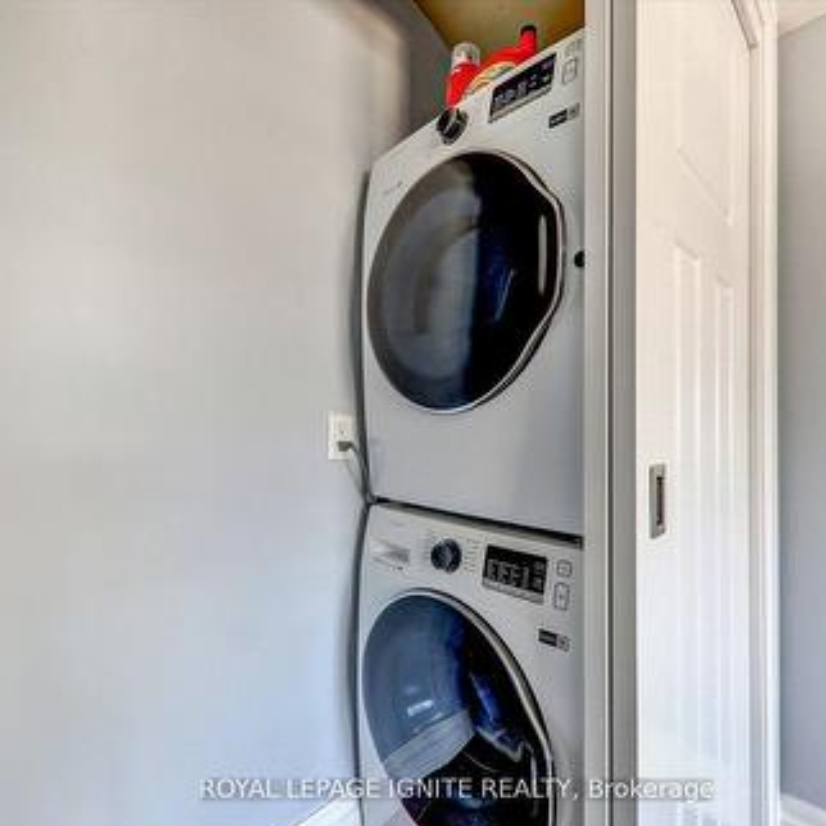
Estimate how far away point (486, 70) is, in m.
1.14
